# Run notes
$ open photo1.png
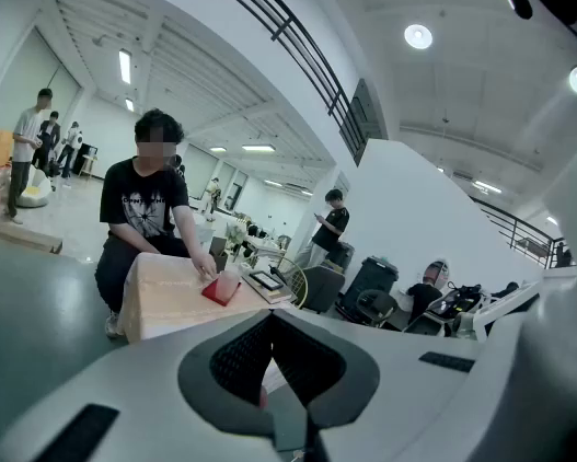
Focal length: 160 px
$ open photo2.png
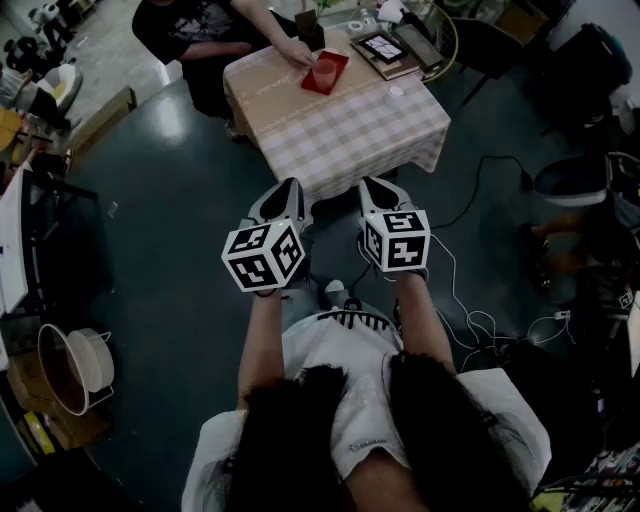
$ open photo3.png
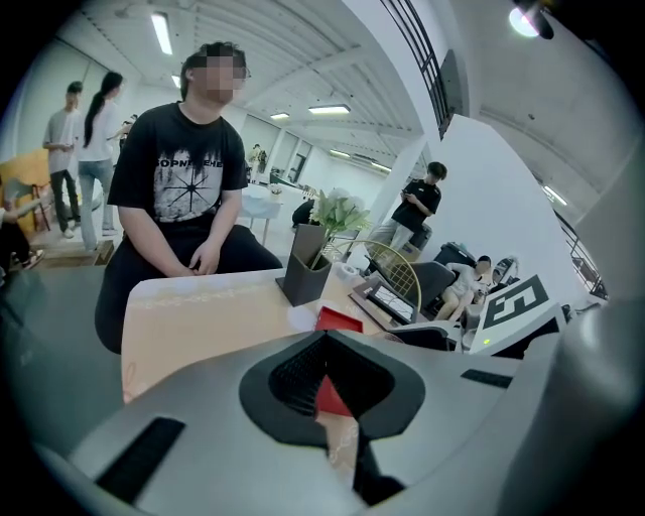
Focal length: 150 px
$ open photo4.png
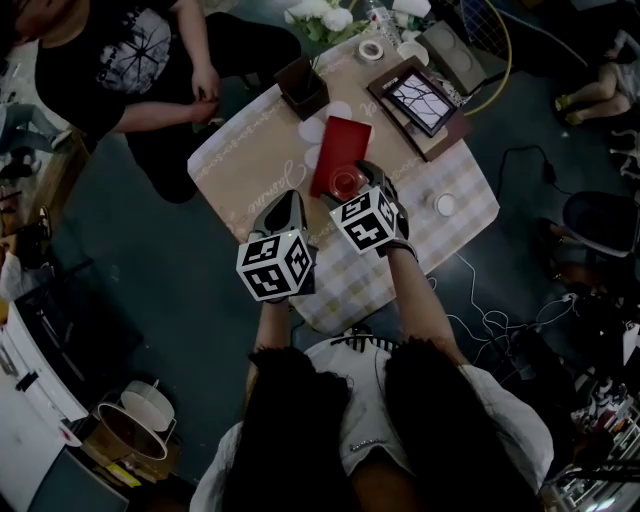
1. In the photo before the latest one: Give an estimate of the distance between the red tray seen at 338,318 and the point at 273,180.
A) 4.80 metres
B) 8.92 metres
A) 4.80 metres
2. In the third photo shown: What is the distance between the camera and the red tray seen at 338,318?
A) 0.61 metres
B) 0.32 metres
B) 0.32 metres
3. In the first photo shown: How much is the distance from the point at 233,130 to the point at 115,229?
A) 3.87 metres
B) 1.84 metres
A) 3.87 metres
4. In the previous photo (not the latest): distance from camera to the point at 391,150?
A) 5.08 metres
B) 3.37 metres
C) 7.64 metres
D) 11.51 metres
B) 3.37 metres
